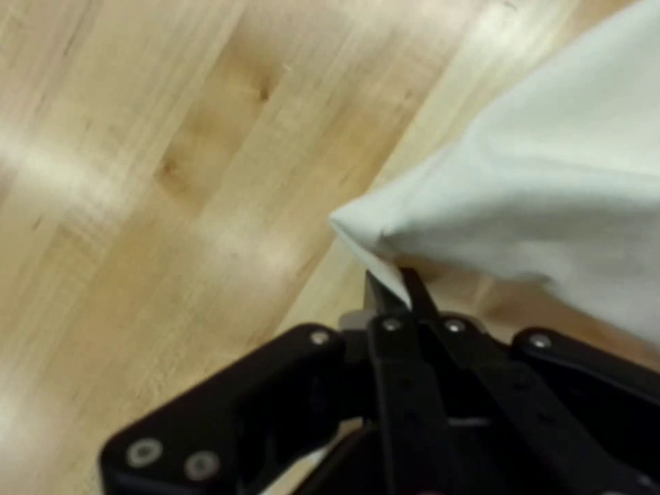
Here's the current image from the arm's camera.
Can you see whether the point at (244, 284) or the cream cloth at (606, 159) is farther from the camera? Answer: The point at (244, 284).
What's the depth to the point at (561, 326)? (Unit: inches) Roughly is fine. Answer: 8 inches.
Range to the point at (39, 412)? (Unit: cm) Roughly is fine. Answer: 23 centimeters.
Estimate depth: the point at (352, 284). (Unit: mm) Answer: 213 millimeters.
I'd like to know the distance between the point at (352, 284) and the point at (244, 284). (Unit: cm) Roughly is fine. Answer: 5 centimeters.
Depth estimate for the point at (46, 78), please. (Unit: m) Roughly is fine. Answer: 0.21 meters.
